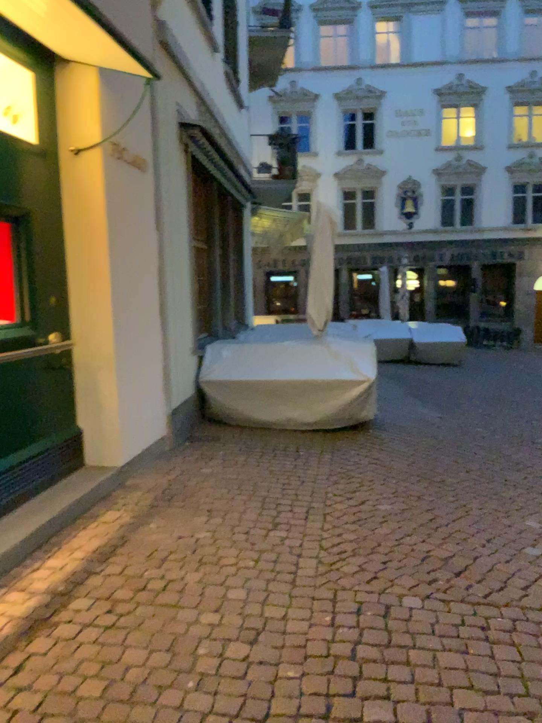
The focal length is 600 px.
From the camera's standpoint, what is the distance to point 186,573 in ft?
9.70

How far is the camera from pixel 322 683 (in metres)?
2.17

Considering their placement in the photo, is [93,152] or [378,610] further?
[93,152]

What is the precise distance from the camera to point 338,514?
3.85 meters

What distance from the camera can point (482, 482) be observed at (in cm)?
453

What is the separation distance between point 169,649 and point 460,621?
123cm

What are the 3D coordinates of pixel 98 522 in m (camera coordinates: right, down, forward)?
(-1.01, 1.00, 3.56)

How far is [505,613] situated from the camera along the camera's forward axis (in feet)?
8.73

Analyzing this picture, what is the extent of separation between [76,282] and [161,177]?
1259 millimetres

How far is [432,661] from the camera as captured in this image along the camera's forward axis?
7.52 ft

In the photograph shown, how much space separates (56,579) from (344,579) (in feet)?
4.53

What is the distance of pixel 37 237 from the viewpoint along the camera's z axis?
148 inches

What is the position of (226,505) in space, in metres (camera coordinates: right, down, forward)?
(-0.29, 1.00, 3.94)

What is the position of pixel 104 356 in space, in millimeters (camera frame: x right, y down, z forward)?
(-1188, 17, 4320)

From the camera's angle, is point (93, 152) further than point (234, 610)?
Yes

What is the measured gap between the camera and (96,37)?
338 centimetres

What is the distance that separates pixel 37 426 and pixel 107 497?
667mm

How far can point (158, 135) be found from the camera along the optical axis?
15.9ft

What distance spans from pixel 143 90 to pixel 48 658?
3.94m

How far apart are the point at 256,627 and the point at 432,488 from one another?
7.45 feet
